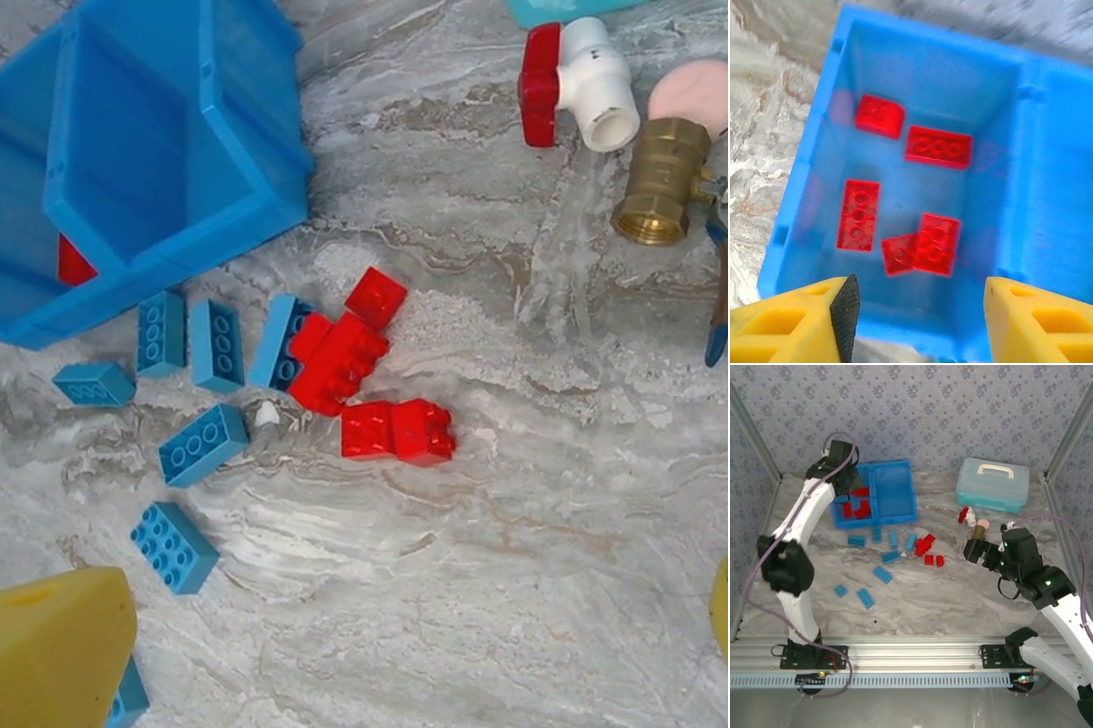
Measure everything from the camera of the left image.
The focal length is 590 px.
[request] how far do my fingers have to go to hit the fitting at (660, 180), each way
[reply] 12.2 centimetres to the right, 3.0 centimetres up and 23.7 centimetres forward
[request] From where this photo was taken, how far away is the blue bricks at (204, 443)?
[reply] 40.6 centimetres
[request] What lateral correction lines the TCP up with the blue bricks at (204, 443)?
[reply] 14.6 centimetres to the left
